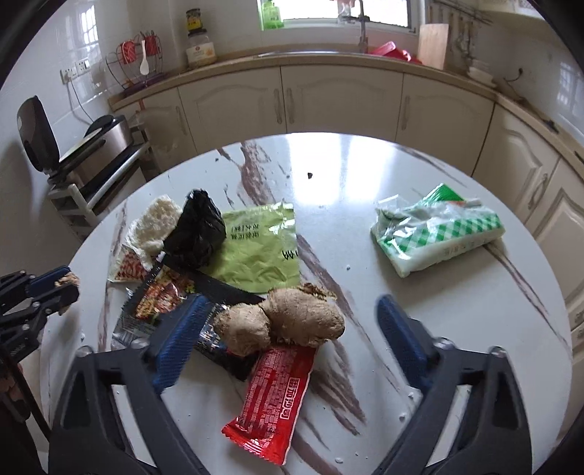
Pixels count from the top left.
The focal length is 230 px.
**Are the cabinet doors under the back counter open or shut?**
Shut

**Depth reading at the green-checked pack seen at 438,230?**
5.3 inches

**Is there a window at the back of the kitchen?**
Yes, there is.

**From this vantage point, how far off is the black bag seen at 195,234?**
5.3 inches

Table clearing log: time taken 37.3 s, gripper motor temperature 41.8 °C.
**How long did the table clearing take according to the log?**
37.3 s

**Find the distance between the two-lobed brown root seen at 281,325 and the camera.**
4.0 inches

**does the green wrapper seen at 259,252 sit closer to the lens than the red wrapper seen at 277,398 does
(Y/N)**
N

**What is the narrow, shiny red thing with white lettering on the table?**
It is a red wrapper, like one from a snack bar.

